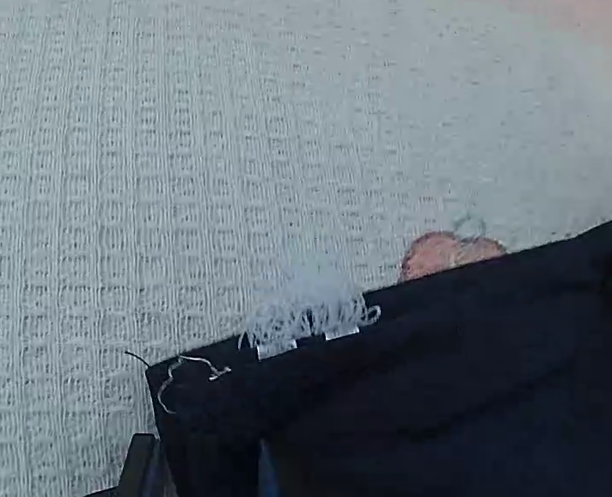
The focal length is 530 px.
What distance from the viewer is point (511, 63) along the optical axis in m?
0.30

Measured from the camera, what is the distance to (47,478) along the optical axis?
144mm

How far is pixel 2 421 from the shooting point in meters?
0.15

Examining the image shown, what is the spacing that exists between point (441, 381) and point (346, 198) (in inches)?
3.27

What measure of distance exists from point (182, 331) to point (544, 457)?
0.523ft

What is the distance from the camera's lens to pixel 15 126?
185mm

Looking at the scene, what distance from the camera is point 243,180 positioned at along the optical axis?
0.681 feet

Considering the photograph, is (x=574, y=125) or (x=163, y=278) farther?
(x=574, y=125)

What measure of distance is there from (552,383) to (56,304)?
205mm

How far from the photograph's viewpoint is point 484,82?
283 millimetres

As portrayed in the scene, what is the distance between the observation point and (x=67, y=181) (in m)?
0.18

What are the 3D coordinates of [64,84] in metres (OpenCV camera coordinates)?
(-0.098, -0.072, 0.198)

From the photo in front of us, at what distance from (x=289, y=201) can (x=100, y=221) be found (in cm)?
7.4

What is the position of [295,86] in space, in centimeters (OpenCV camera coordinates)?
(-0.3, -7.4, 23.4)

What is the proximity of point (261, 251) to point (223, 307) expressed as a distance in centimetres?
2.7

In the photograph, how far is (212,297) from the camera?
0.19m

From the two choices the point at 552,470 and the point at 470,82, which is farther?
the point at 470,82

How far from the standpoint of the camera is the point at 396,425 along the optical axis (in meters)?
0.18

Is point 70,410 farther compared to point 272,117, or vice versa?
point 272,117

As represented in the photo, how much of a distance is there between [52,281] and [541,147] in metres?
0.26

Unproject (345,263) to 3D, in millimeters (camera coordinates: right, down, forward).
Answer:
(15, 6, 209)
